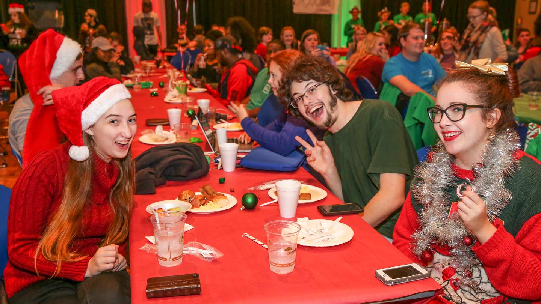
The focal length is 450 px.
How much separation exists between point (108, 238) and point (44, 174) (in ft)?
1.17

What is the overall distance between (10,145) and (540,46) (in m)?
5.64

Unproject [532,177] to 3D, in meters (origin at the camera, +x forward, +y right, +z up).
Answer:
(1.43, 0.84, -0.08)

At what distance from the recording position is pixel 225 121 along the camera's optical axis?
3.59m

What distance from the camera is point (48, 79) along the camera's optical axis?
2596 millimetres

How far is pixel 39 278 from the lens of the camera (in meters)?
1.62

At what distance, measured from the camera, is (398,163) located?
1954mm

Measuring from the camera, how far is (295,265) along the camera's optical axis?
4.32 ft

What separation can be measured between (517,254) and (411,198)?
0.44m

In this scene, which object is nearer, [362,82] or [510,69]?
[510,69]

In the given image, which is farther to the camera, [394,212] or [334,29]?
[334,29]

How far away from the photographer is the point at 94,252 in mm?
1761

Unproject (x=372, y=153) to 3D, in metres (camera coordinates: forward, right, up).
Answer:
(2.08, 0.47, -0.01)

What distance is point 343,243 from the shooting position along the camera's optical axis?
1446 millimetres

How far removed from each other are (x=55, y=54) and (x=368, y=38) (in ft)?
12.9

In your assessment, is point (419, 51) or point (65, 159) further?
point (419, 51)

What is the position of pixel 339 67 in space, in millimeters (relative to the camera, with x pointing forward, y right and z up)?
(7629, 1181, 1443)

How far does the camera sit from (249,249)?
142 centimetres

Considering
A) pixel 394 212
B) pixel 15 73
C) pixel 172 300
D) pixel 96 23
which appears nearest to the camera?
pixel 172 300

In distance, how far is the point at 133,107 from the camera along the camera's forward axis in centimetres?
179

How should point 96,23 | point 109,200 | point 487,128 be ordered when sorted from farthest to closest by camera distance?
point 96,23 → point 109,200 → point 487,128

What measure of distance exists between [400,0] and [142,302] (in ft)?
49.9

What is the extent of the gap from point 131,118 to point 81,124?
0.19 m
